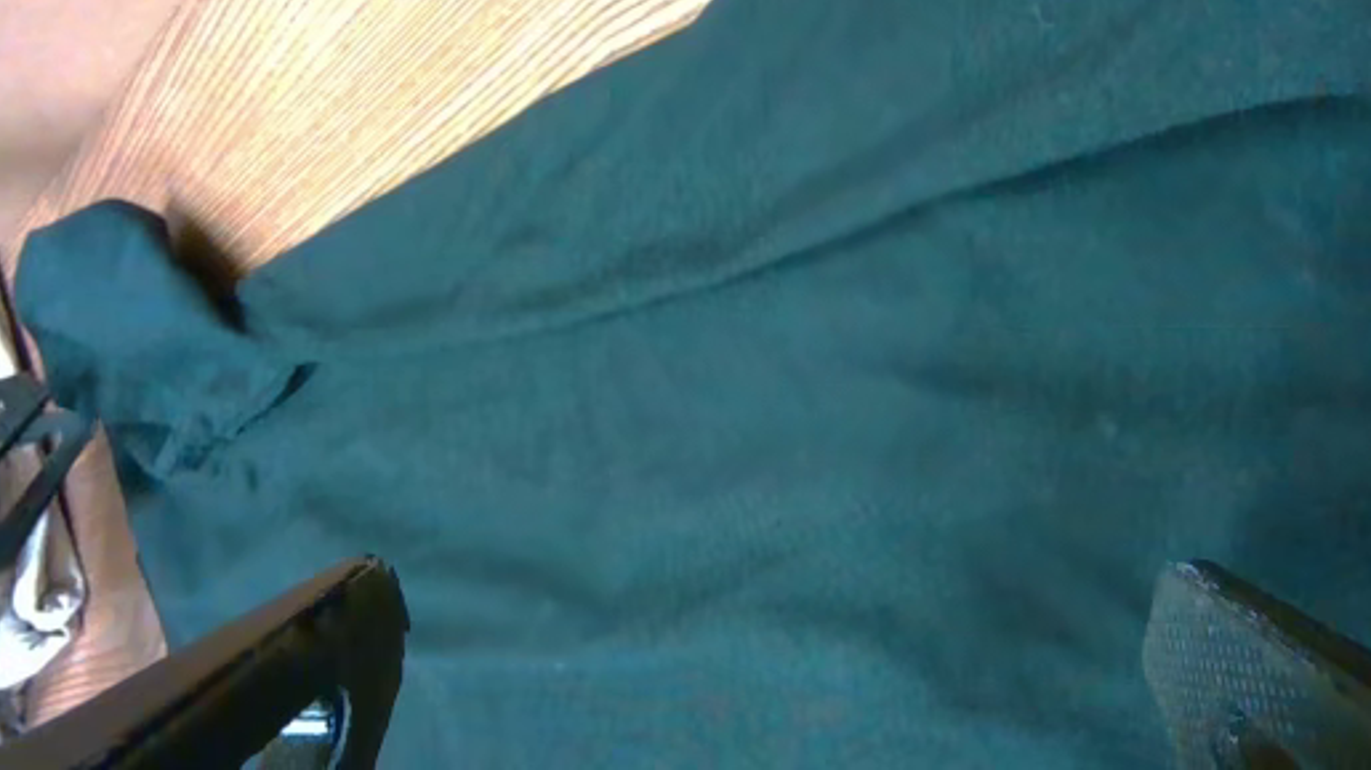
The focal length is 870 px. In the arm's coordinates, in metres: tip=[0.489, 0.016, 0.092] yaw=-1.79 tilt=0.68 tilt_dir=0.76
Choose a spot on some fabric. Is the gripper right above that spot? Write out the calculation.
Fabric: at (1063, 265)
Spot straight below the gripper: (1043, 430)
Gap right in the image ≈ 0.003 m
Gap up in the image ≈ 0.034 m
Image right, in the arm's axes = (cos(yaw), sin(yaw)) = (cos(-1.79), sin(-1.79)) = (-0.217, -0.976)
Image up, in the arm's axes = (-sin(yaw), cos(yaw)) = (0.976, -0.217)
Move = gap right × image right + gap up × image up = 0.003 × (-0.217, -0.976) + 0.034 × (0.976, -0.217) = (0.033, -0.010) m
New position = tip + move = (0.489, 0.016) + (0.033, -0.010) = (0.522, 0.006) m
Distance to move = √(0.033² + (-0.010)²) = 0.034 m
Lined up (within 0.02 m)? 0.034 ≥ 0.02, so no
